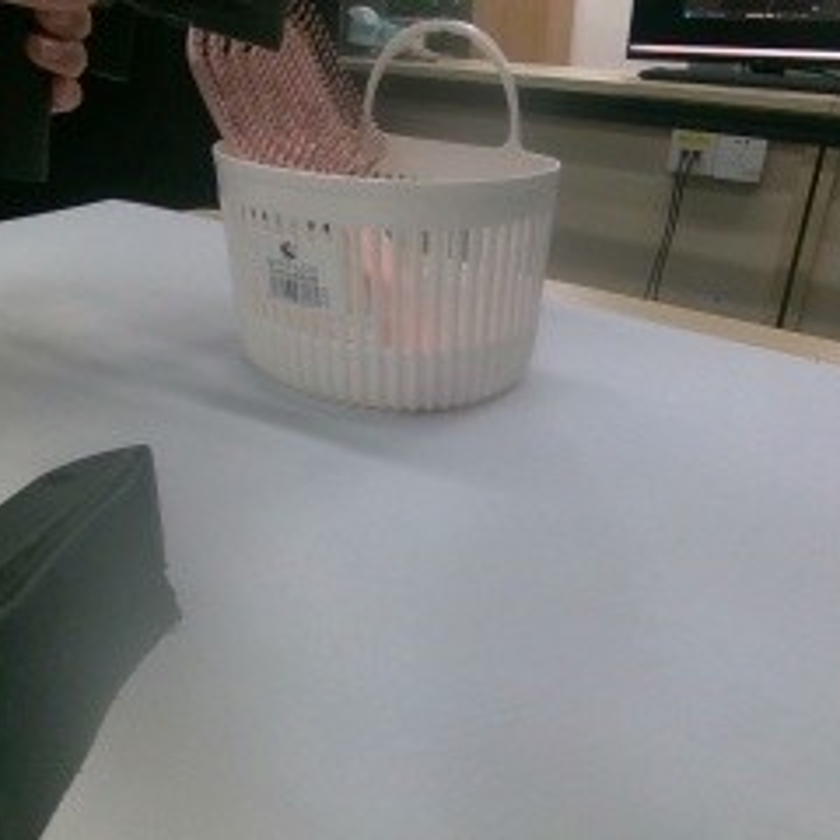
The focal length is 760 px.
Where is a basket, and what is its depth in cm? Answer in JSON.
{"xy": [386, 264], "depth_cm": 29.8}
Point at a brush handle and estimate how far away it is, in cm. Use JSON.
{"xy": [22, 82], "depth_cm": 33.1}
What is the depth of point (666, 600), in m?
0.23
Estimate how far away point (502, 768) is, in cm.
17.9
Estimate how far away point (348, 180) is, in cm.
28.3
